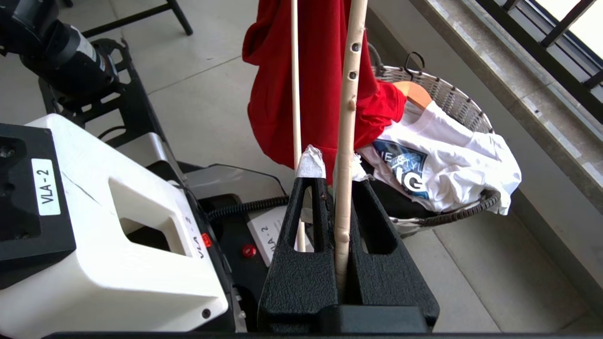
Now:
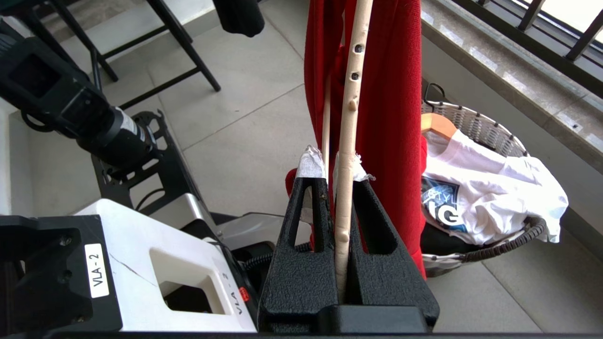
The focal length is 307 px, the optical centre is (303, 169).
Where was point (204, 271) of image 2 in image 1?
[166, 212]
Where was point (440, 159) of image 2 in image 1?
[412, 129]
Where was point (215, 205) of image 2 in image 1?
[181, 154]
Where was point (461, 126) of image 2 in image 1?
[436, 98]
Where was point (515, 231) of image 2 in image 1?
[472, 202]
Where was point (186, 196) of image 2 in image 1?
[150, 135]
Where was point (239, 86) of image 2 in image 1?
[213, 33]
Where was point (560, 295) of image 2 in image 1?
[496, 264]
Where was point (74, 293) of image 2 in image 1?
[17, 208]
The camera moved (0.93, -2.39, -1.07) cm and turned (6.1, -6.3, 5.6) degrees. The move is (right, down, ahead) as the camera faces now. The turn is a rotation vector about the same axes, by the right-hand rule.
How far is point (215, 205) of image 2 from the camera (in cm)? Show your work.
Same point in image 1: (181, 154)
Lens distortion: small
With the camera's turn undone = (181, 154) rotated by (-6.1, 6.3, -5.6) degrees = (219, 197)
Parallax in y = 197 − 205 = -8 px, too small to triangulate
Depth by eye ≈ 104.2 cm
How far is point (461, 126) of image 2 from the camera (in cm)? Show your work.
Same point in image 1: (436, 98)
Lens distortion: small
With the camera's turn undone = (436, 98) rotated by (-6.1, 6.3, -5.6) degrees = (468, 114)
Parallax in y = 114 − 126 = -12 px
Pixels from centre = 114 − 169 = -55 px
Depth = (focal length × move down − pixels from centre × move ahead) / parallax = (307 × (-2.39) − (-55) × (-1.07)) / (-12) = (-733.73 − 58.85) / (-12) = -792.58 / (-12) = 66.0 cm
